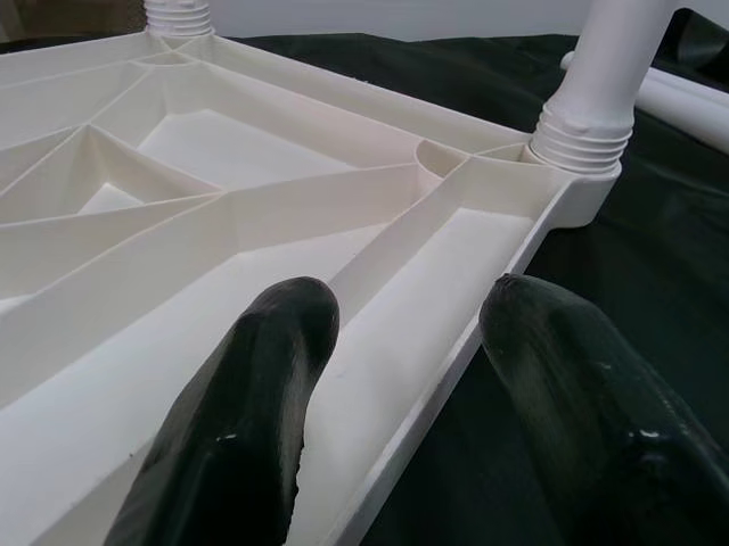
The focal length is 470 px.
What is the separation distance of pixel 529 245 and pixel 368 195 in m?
0.09

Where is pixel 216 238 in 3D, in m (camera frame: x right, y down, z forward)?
(-0.071, -0.016, 0.210)

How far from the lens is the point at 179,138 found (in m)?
0.30

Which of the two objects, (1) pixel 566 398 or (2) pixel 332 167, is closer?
(1) pixel 566 398

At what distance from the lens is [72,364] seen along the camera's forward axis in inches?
6.58

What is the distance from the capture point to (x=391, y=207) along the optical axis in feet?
0.82

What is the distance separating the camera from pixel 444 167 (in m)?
0.26

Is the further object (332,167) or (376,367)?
(332,167)

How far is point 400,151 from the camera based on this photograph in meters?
0.27

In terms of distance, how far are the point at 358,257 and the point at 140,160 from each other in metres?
0.14

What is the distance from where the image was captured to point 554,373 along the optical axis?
6.8cm

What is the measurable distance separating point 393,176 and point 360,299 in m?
0.08

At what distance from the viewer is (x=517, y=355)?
8.0 cm

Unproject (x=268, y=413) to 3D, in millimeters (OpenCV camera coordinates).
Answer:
(-14, 19, 61)

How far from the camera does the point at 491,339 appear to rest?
95 mm

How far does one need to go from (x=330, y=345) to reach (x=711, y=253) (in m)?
0.27

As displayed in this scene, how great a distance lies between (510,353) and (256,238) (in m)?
0.17

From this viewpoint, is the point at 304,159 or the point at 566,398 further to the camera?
the point at 304,159

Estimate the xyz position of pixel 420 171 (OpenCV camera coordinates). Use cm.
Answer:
(2.7, -5.6, 25.1)

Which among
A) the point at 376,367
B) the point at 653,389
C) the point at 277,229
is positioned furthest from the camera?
the point at 277,229

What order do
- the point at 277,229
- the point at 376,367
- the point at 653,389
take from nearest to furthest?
the point at 653,389 → the point at 376,367 → the point at 277,229

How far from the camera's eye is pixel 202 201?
20.2cm

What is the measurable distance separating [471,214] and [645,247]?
0.334 feet
